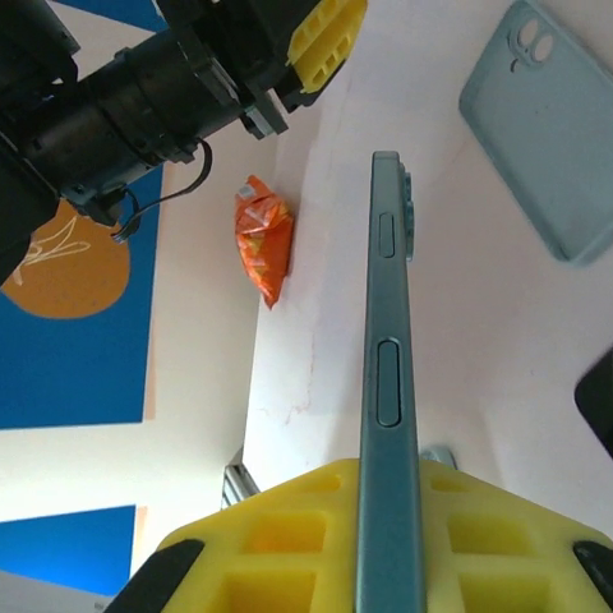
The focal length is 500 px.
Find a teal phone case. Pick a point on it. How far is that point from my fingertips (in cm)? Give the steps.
Where the fingertips would meet: at (389, 485), depth ~ 9.4 cm
Teal phone case: at (584, 156), depth ~ 24.7 cm
Ahead = object depth - fingertip depth = 24.7 - 9.4 = 15.3 cm
Right of the fingertips ~ 9.9 cm
Down from the fingertips ~ -10.8 cm
Distance = sqrt(ahead**2 + right**2 + down**2) = sqrt(15.3**2 + 9.9**2 + (-10.8)**2) = 21.2 cm
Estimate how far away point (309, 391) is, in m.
0.518
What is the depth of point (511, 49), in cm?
29.4
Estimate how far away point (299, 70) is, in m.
0.287
